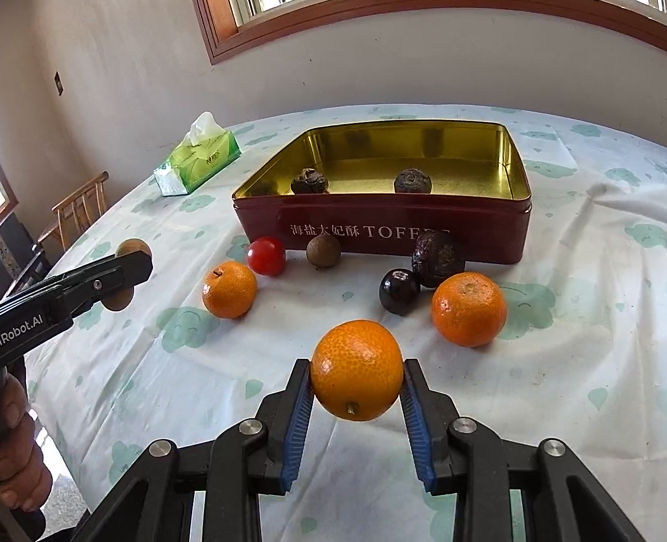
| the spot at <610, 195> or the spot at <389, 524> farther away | The spot at <610, 195>. |
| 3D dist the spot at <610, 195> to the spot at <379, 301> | 28.2 cm. |
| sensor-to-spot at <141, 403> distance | 17.5 cm. |
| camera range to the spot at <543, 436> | 10.6 cm. |
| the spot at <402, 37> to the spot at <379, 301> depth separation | 34.5 cm. |
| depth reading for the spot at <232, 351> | 19.3 cm. |
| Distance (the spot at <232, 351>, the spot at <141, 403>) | 8.4 cm. |
